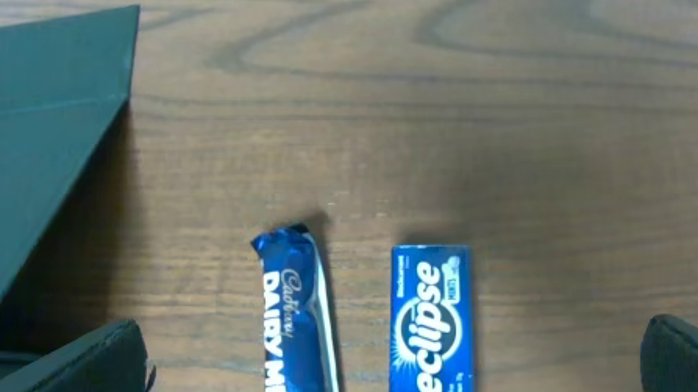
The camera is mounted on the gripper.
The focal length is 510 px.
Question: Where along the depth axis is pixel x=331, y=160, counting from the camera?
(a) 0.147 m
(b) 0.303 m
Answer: b

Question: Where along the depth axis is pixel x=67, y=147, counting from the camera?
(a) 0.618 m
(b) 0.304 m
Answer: b

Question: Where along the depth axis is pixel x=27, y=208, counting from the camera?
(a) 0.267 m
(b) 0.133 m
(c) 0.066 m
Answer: a

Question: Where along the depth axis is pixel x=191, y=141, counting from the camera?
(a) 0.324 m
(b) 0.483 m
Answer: a

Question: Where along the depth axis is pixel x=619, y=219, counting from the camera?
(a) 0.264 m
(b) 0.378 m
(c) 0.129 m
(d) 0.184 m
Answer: a

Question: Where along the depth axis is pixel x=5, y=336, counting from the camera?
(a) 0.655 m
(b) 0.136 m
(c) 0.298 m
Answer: c

